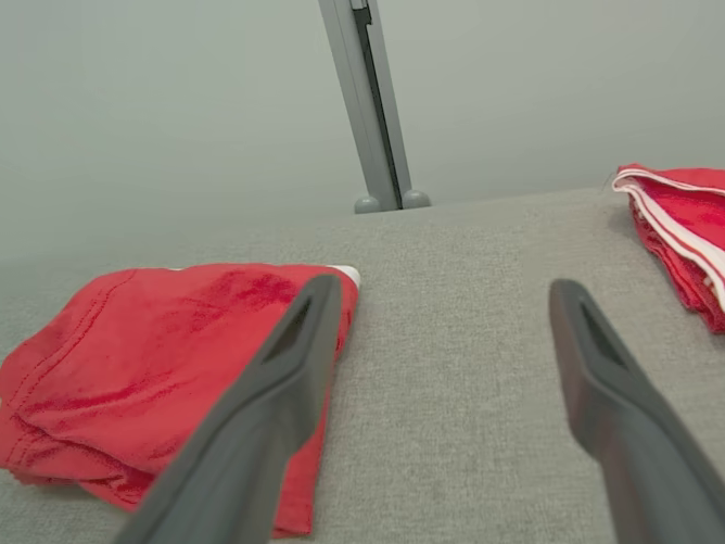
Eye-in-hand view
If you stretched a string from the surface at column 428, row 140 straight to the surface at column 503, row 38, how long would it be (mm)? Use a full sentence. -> Measured point to point, the surface at column 428, row 140 and the surface at column 503, row 38 are 162 millimetres apart.
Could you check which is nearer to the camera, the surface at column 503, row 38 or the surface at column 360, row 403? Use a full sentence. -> Of the surface at column 503, row 38 and the surface at column 360, row 403, the shallower in depth is the surface at column 360, row 403.
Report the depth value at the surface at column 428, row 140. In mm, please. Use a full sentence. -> From the viewpoint of this photo, the surface at column 428, row 140 is 714 millimetres away.
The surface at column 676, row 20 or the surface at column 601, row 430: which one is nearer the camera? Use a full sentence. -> Of the surface at column 676, row 20 and the surface at column 601, row 430, the camera is closer to the surface at column 601, row 430.
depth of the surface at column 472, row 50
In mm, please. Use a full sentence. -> The distance from the camera to the surface at column 472, row 50 is 636 millimetres.
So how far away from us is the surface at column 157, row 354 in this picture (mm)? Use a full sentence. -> The camera sees the surface at column 157, row 354 at a depth of 285 millimetres.
